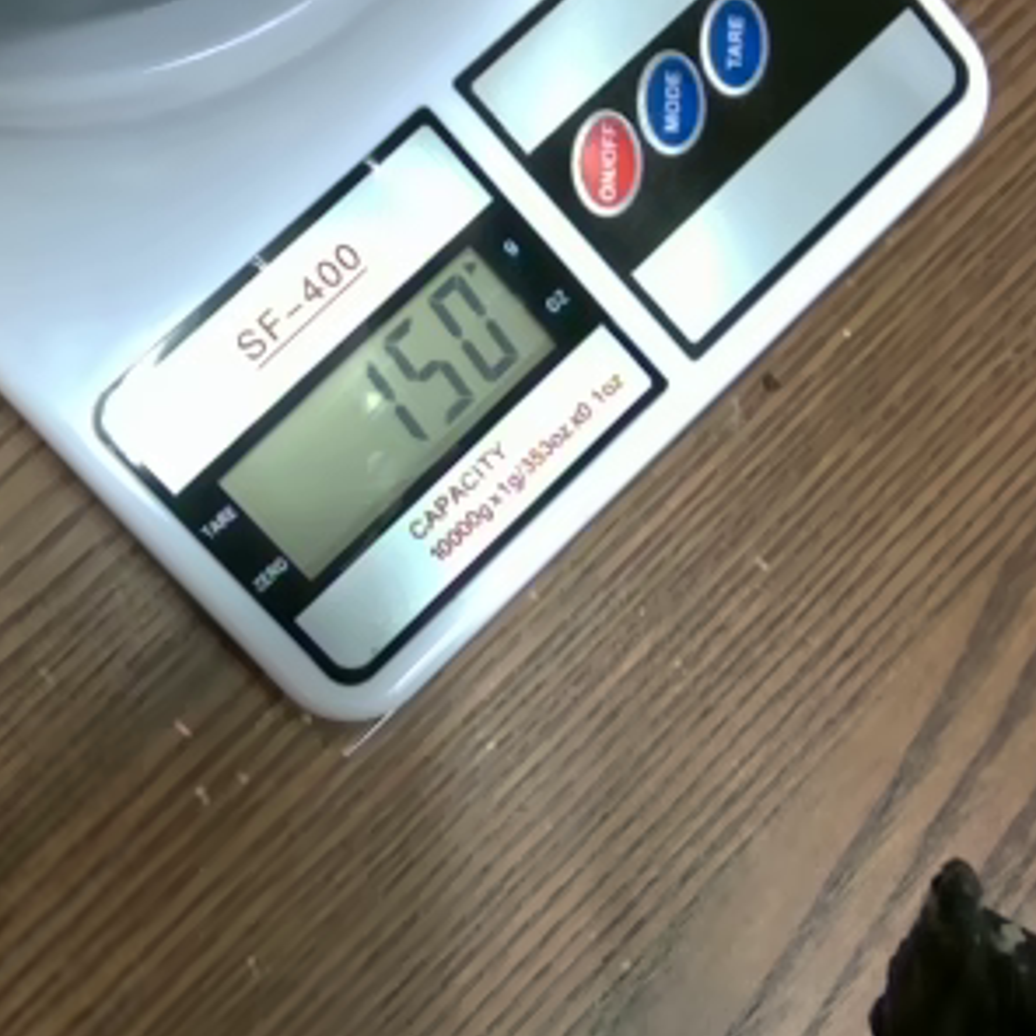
Q: As the camera sees it, how much left or right, up or down, and forward or back does the display at pixel (x=449, y=355) need to travel to get to the scale at pixel (x=362, y=229)? In meters, please. Positive means left and up and forward.
A: +0.013, +0.018, -0.002
Q: Hey, can you tell me if the display is narrower than 0.0092 m? Yes or no?
A: no
